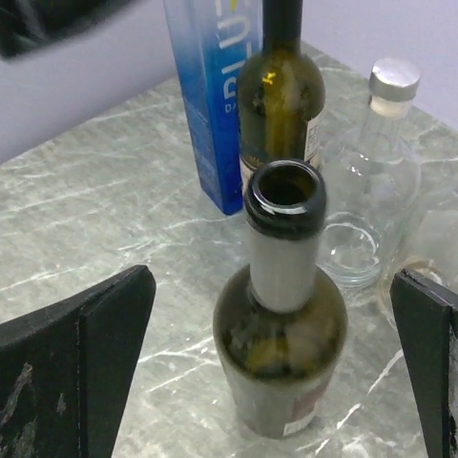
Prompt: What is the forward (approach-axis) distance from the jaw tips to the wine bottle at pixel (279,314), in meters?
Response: 0.010m

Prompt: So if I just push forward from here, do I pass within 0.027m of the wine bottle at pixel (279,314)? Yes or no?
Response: no

